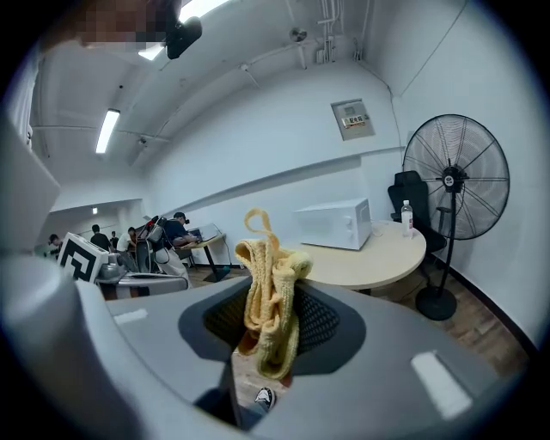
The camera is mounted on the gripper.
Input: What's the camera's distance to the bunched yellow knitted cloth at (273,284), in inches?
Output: about 3.5in
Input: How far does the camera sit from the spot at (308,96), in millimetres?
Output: about 1419mm
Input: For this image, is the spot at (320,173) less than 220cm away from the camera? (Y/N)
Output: Y
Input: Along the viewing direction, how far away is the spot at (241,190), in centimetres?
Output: about 215.3cm
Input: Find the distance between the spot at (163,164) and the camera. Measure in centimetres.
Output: about 254.6cm
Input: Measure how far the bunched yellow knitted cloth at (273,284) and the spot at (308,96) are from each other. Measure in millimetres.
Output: about 2239mm
